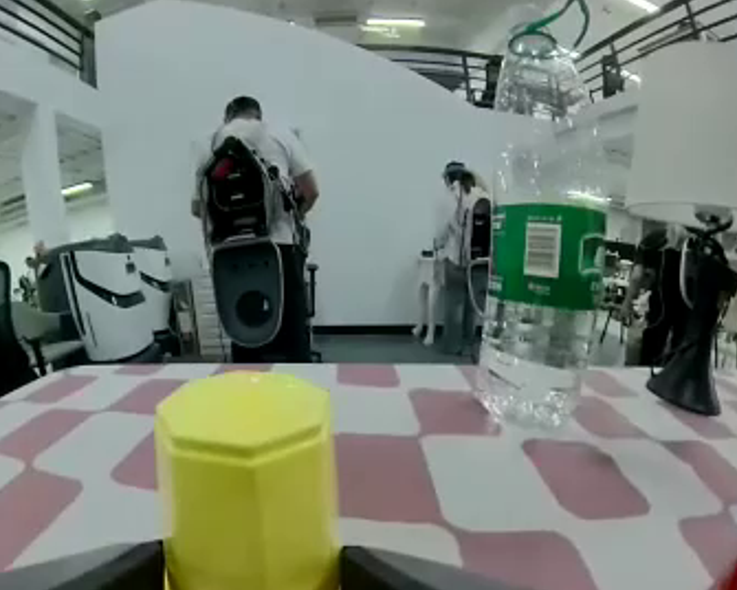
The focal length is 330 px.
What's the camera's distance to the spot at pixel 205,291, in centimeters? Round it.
The distance between the lens and the spot at pixel 205,291 is 237 centimeters.
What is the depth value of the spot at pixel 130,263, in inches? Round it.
The camera sees the spot at pixel 130,263 at a depth of 72 inches.
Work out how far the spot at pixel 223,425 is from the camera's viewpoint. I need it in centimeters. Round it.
From the lens, the spot at pixel 223,425 is about 6 centimeters away.
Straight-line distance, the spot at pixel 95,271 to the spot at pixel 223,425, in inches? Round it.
The spot at pixel 95,271 and the spot at pixel 223,425 are 86 inches apart.
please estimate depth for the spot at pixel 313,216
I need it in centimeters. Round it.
The spot at pixel 313,216 lies at roughly 281 centimeters from the camera.
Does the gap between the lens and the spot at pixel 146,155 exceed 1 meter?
Yes
